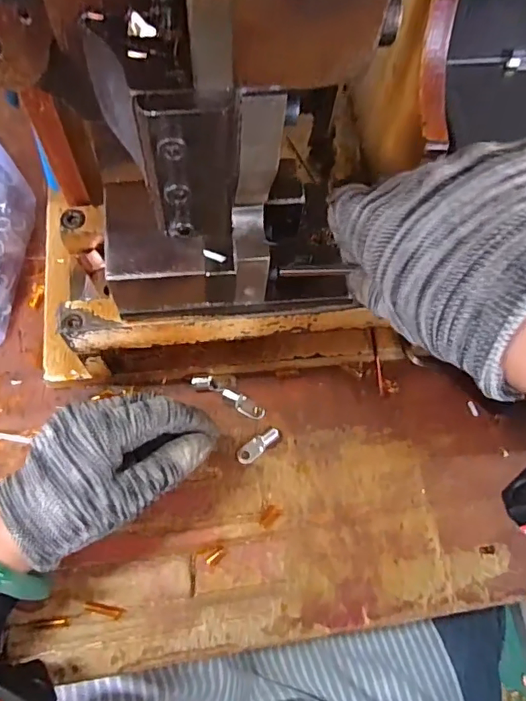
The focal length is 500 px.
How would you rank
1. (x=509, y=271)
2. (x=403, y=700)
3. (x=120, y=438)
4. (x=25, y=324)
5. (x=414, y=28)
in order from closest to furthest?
(x=509, y=271), (x=120, y=438), (x=414, y=28), (x=25, y=324), (x=403, y=700)

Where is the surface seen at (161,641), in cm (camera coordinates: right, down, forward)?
(-6.3, 18.0, 28.4)

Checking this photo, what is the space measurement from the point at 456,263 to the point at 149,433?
0.552ft

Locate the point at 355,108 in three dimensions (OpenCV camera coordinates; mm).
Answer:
(77, -199, 446)

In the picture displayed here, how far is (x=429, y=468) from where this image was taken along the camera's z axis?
1.122ft

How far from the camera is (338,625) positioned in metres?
0.29

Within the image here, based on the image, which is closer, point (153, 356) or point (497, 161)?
point (497, 161)

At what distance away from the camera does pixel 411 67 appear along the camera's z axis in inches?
13.31

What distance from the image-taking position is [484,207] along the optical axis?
7.07 inches

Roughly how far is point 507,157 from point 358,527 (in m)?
0.23

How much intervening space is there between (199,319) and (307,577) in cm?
17.6

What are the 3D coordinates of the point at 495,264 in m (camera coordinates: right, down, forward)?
(0.077, -0.027, 0.172)

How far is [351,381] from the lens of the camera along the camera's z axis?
364 millimetres

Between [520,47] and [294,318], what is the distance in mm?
396

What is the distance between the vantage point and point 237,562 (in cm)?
30.6

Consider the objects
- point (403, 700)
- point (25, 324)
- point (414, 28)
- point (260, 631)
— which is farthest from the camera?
point (403, 700)

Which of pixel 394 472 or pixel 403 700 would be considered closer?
pixel 394 472

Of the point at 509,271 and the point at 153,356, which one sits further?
the point at 153,356

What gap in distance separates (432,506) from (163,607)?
0.623 ft

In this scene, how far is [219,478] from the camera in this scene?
327 mm

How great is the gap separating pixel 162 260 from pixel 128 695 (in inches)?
13.40

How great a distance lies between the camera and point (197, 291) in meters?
0.26

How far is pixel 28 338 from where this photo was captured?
1.184 ft
